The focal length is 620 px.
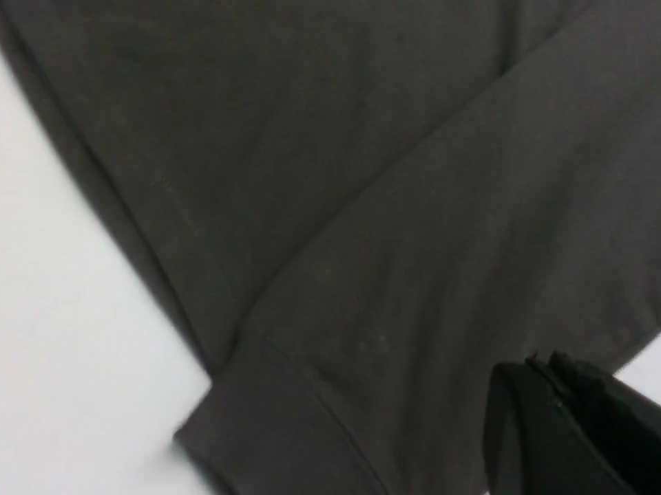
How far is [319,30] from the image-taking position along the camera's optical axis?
33.3 cm

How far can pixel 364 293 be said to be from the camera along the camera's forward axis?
0.290m

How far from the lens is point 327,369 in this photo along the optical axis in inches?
10.83

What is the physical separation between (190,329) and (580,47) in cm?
26.8

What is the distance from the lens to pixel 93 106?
0.294m

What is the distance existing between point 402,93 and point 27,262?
20.1 cm

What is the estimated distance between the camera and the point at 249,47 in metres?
0.322

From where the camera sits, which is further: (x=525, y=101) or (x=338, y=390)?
(x=525, y=101)

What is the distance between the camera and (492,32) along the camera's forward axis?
0.354 m

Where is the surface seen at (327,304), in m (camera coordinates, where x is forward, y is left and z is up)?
(0.285, 0.001, -0.026)

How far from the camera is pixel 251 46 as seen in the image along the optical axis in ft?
1.057

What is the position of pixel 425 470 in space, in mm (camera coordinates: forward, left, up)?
(268, -41, -96)

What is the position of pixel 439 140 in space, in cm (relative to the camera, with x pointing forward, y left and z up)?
(32.5, -5.6, 5.5)

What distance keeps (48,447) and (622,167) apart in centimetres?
30.9

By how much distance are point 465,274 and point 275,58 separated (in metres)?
0.146

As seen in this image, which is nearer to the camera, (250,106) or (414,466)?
(414,466)

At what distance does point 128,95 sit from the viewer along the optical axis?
29.9 cm

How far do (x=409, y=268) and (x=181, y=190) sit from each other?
0.114m

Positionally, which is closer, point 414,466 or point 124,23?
point 414,466

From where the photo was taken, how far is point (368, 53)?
334mm

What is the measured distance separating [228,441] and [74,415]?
0.064 meters
